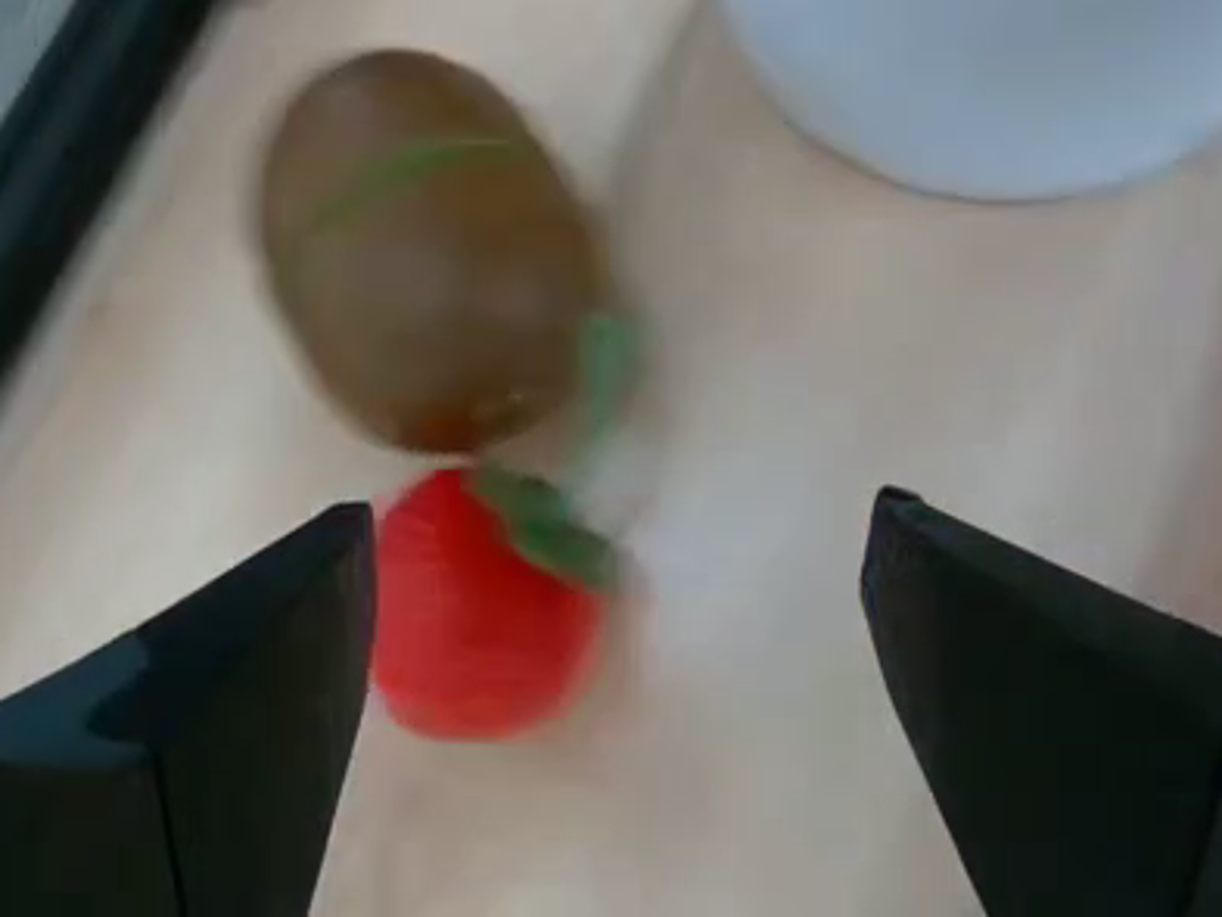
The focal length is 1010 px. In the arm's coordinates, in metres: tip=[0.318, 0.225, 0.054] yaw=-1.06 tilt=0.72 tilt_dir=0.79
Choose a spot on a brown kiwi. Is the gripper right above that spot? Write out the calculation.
Brown kiwi: at (430, 237)
Going straight down, the gripper lands at: (670, 600)
Offset right in the image ≈ -0.026 m
Offset up in the image ≈ 0.046 m
Image right, in the arm's axes = (cos(yaw), sin(yaw)) = (cos(-1.06), sin(-1.06)) = (0.489, -0.872)
Image up, in the arm's axes = (-sin(yaw), cos(yaw)) = (0.872, 0.489)
Move = offset right · image right + offset up · image up = -0.026 · (0.489, -0.872) + 0.046 · (0.872, 0.489) = (0.027, 0.045) m
Goal = tip + move = (0.318, 0.225) + (0.027, 0.045) = (0.345, 0.270) m
Distance to move = √(0.027² + 0.045²) = 0.052 m
Lined up (within 0.02 m)? 0.052 ≥ 0.02, so no
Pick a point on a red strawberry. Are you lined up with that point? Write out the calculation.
Red strawberry: at (492, 564)
Going straight down, the gripper lands at: (670, 600)
Offset right in the image ≈ -0.021 m
Offset up in the image ≈ 0.003 m
Image right, in the arm's axes = (cos(yaw), sin(yaw)) = (cos(-1.06), sin(-1.06)) = (0.489, -0.872)
Image up, in the arm's axes = (-sin(yaw), cos(yaw)) = (0.872, 0.489)
Move = offset right · image right + offset up · image up = -0.021 · (0.489, -0.872) + 0.003 · (0.872, 0.489) = (-0.008, 0.020) m
Goal = tip + move = (0.318, 0.225) + (-0.008, 0.020) = (0.310, 0.245) m
Distance to move = √((-0.008)² + 0.020²) = 0.022 m
Lined up (within 0.02 m)? 0.022 ≥ 0.02, so no
